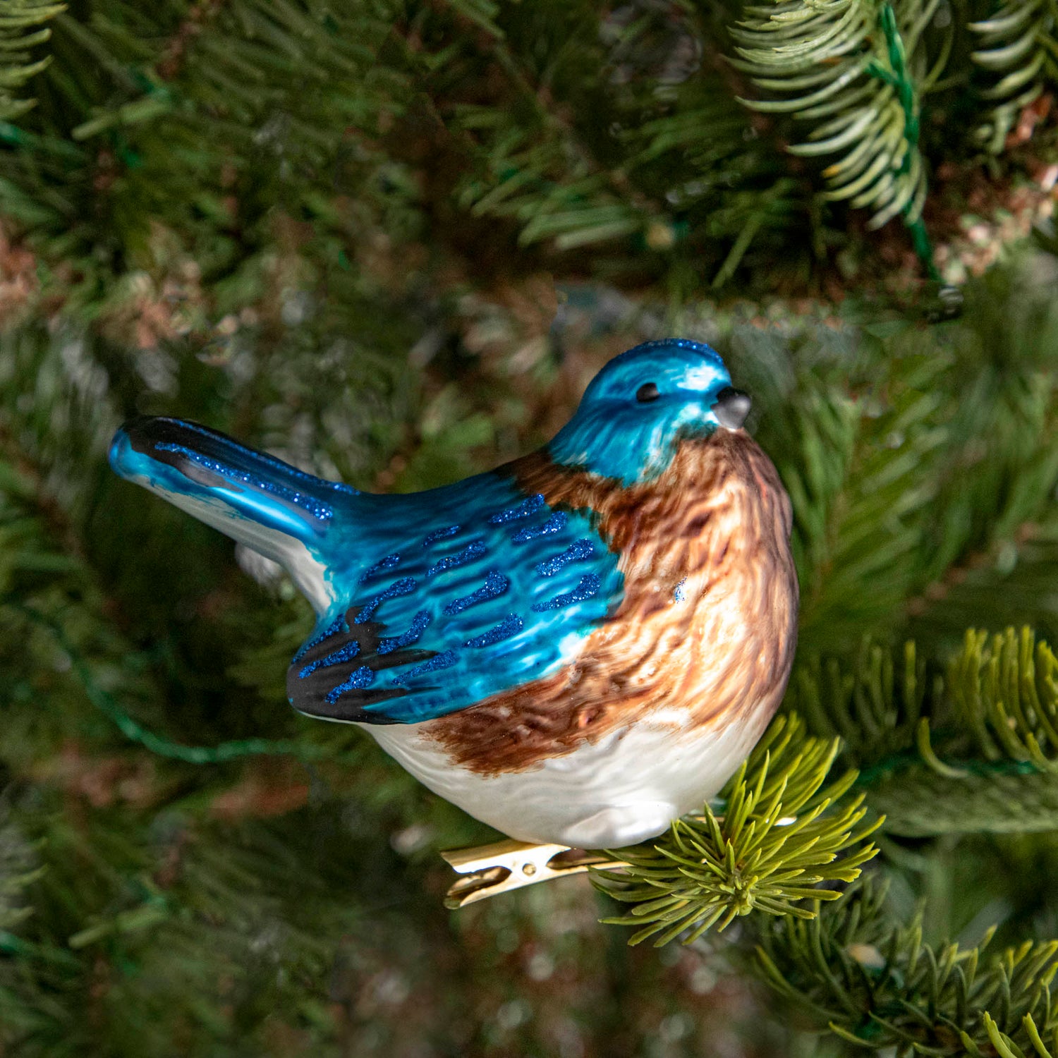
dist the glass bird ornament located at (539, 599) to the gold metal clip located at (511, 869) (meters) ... 0.05
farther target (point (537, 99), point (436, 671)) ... point (537, 99)
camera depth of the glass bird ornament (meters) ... 0.20
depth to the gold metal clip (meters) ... 0.23
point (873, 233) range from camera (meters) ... 0.24
